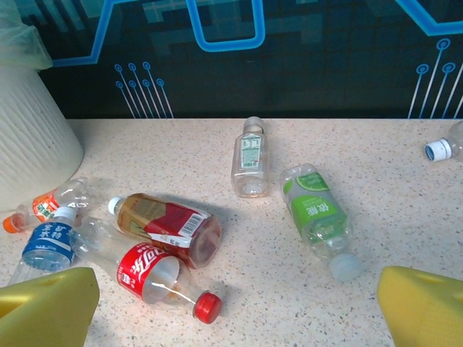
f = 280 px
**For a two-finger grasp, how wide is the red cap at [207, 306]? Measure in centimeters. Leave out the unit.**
2.8

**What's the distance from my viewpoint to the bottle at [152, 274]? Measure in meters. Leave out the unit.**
0.322

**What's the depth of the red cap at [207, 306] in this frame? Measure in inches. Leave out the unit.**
11.8

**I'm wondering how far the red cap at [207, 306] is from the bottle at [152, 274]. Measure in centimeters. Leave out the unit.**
7.4

